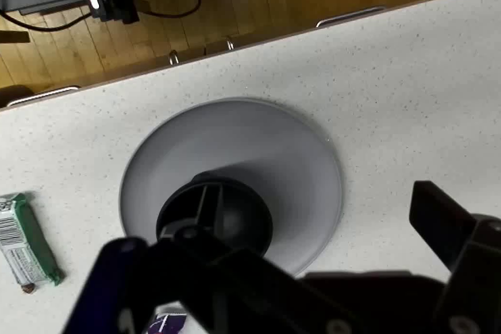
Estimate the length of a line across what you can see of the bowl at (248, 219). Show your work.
True size ≈ 11.1 cm
Opposite edges: (164, 202), (272, 219)
Size in pixels = √((272 - 164)² + (219 - 202)²) = 109 px
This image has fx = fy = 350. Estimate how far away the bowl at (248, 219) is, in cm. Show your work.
Distance = focal length · true size / size in pixels = 350 · 11.1 / 109 = 35.6 cm
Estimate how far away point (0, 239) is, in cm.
38.7
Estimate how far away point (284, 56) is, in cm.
37.9
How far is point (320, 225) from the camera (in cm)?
45.1
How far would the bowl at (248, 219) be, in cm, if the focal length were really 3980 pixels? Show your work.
Distance = focal length · true size / size in pixels = 3980 · 11.1 / 109 = 405.3 cm
